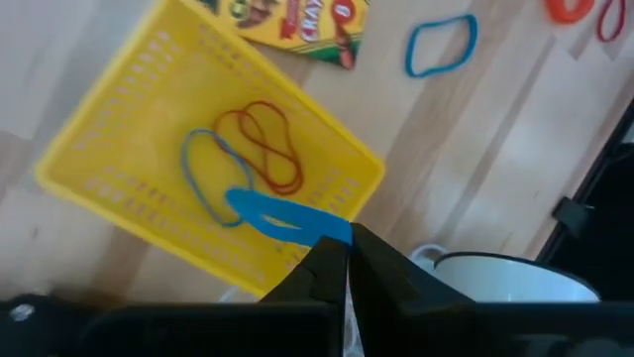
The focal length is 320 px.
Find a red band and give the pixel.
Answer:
(264, 144)

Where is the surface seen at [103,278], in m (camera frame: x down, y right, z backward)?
(0.067, -0.150, -0.221)

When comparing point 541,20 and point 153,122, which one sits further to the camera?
point 541,20

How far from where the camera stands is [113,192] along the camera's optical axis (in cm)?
17.9

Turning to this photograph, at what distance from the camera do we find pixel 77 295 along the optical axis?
21.9 centimetres

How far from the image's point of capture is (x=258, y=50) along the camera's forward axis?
0.707 ft

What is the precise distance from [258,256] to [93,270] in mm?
112

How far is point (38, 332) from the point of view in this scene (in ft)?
0.63

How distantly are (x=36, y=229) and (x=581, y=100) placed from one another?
0.47 m

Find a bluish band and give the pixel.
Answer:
(207, 174)

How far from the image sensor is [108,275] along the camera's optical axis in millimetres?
222

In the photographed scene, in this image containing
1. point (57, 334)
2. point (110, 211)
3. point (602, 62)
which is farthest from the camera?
point (602, 62)

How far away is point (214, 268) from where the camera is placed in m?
0.19

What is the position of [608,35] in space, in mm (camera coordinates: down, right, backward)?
(-142, 281, -308)

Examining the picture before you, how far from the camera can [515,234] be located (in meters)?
0.34

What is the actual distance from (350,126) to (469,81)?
0.378 feet

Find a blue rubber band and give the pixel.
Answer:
(282,215)

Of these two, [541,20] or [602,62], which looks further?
[602,62]

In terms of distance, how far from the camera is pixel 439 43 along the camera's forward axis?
0.26 meters

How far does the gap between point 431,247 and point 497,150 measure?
0.366ft
